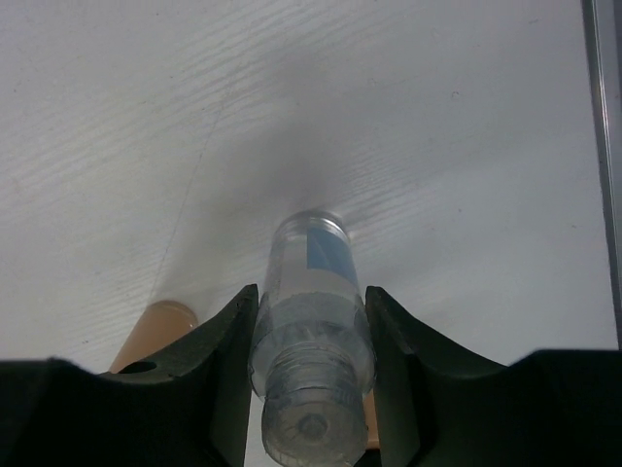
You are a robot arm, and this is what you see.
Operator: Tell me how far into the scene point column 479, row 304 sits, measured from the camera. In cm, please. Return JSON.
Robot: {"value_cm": 22.5}
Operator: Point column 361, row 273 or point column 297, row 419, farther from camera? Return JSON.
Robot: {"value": "point column 361, row 273"}
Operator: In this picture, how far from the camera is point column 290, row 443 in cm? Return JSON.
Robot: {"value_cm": 9.3}
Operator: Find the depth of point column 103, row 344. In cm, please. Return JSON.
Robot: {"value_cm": 21.8}
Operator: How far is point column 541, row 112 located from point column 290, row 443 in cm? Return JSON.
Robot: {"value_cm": 18.4}
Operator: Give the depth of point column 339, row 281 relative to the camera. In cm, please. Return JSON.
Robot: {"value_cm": 13.2}
